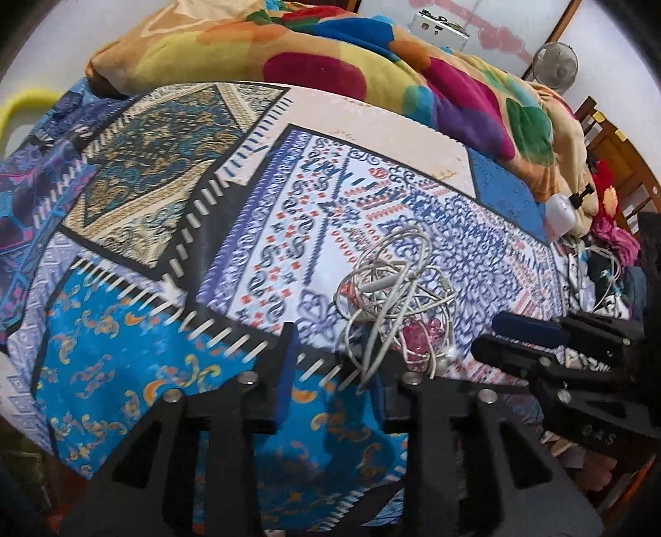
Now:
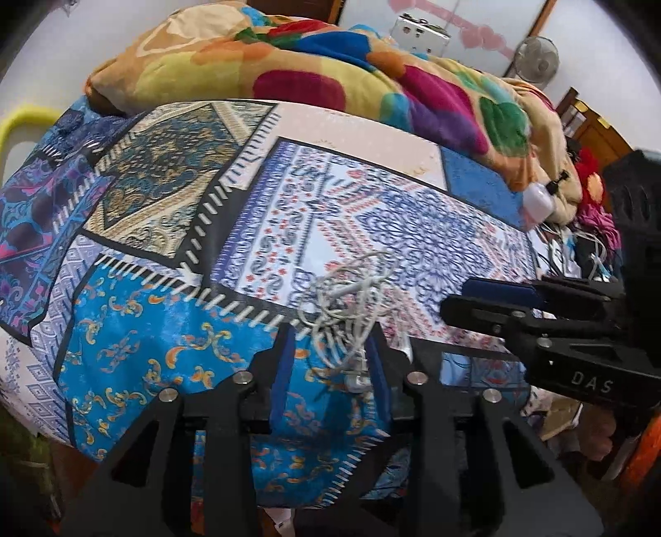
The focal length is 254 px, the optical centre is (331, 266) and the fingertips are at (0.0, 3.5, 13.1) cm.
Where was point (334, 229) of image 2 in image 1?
[351, 239]
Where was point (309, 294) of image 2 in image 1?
[318, 323]
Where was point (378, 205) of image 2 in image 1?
[403, 212]
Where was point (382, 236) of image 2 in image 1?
[408, 250]
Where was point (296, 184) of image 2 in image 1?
[308, 181]
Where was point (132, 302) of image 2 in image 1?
[108, 319]
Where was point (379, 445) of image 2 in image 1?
[384, 485]
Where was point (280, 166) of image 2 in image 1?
[289, 158]
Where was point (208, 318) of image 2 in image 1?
[192, 349]
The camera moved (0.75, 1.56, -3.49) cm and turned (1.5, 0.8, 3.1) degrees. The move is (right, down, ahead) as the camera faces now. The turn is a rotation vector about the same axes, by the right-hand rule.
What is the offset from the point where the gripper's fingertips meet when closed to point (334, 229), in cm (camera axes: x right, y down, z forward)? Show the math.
Same point in image 1: (351, 239)
Lens distortion: small
With the camera's turn undone = (351, 239) rotated by (-1.5, -0.8, -3.1) degrees = (346, 245)
Shift in y = 245 − 229 = 16 px
Pixels from centre = 245 − 266 = -21 px
Depth = (focal length × move down − pixels from centre × move ahead) / shift = (254 × 1.56 − (-21) × (-3.49)) / 16 = (396.24 − 73.29) / 16 = 322.95 / 16 = 20.2 cm
Right of the camera = (x − centre x) × depth / focal length = (334 − 331) × 20.2 / 254 = 0.2 cm
Down from the camera = (y − centre y) × depth / focal length = (229 − 266) × 20.2 / 254 = -2.9 cm
Offset = (right, down, depth) − fingertips = (0.2, -2.9, 20.2) − (0.0, 3.5, 13.1) = (0.2, -6.4, 7.1) cm
Between the fingers? no
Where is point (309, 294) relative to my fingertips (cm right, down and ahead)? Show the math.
Same point in image 1: (318, 323)
Lens distortion: small
With the camera's turn undone = (318, 323) rotated by (-1.5, -0.8, -3.1) degrees = (318, 331)
Shift in y = 331 − 294 = 37 px
Pixels from centre = 331 − 266 = 65 px
Depth = (focal length × move down − pixels from centre × move ahead) / shift = (254 × 1.56 − 65 × (-3.49)) / 37 = (396.24 − (-226.85)) / 37 = 623.09 / 37 = 16.8 cm
Right of the camera = (x − centre x) × depth / focal length = (309 − 331) × 16.8 / 254 = -1.5 cm
Down from the camera = (y − centre y) × depth / focal length = (294 − 266) × 16.8 / 254 = 1.9 cm
Offset = (right, down, depth) − fingertips = (-1.5, 1.9, 16.8) − (0.0, 3.5, 13.1) = (-1.5, -1.6, 3.7) cm
Between the fingers? no
